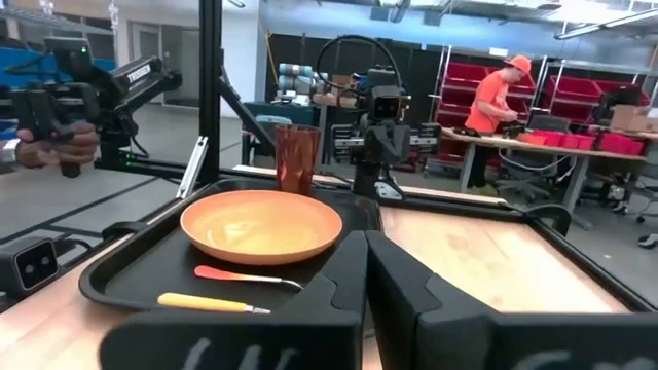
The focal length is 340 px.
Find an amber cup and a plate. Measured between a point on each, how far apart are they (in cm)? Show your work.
Amber cup: at (298, 138), depth ≈ 62.0 cm
Plate: at (259, 227), depth ≈ 56.0 cm
Offset across the image ≈ 16.8 cm
Depth offset = 62.0 - 56.0 = 6.0 cm
Total distance = √(offset across the image² + depth offset²) = √(16.8² + 6.0²) = 17.8 cm
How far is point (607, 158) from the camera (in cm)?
316.3
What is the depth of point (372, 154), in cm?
55.3
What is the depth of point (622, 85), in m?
3.542
